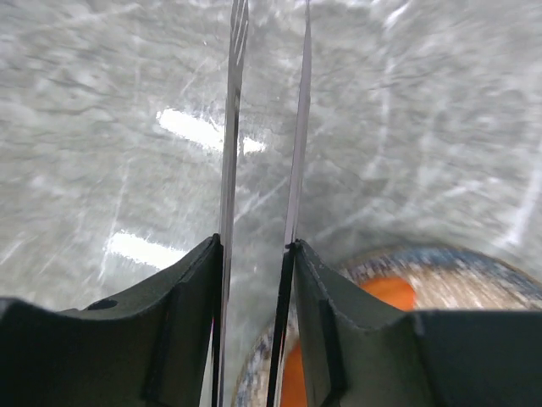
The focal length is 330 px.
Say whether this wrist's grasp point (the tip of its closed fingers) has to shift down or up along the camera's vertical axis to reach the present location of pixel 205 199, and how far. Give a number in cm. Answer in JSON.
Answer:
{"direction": "up", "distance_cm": 2.2}

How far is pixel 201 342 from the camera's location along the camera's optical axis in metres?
0.11

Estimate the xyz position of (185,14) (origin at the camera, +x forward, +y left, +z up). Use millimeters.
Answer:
(218, 56, 126)

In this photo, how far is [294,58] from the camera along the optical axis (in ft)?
0.74

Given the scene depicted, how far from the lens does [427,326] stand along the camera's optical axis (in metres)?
0.03

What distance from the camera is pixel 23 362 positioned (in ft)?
0.12

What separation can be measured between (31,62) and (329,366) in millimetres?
261

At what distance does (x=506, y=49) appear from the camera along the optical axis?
231 mm

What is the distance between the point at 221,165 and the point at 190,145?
0.03 m

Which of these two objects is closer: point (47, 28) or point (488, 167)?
point (47, 28)

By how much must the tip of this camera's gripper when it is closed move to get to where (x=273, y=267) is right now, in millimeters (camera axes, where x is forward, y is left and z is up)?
(92, -8, -27)

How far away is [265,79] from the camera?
225 millimetres

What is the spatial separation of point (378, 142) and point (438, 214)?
0.229ft

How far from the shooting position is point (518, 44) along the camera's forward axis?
231 mm

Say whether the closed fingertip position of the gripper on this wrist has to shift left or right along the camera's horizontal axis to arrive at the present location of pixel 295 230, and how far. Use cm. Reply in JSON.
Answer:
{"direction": "right", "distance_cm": 2.4}

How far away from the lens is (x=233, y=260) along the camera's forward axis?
0.24 metres

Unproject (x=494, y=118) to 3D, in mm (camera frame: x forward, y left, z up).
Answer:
(236, -162, 63)

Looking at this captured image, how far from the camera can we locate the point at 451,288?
24.0 cm

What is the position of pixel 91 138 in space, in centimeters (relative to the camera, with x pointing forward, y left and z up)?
(22.4, 12.2, 4.6)

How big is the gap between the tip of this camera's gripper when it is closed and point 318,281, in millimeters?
59

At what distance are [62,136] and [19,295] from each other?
0.12m

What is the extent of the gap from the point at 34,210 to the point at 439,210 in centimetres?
28.9

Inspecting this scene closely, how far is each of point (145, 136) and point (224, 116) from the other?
0.06 m
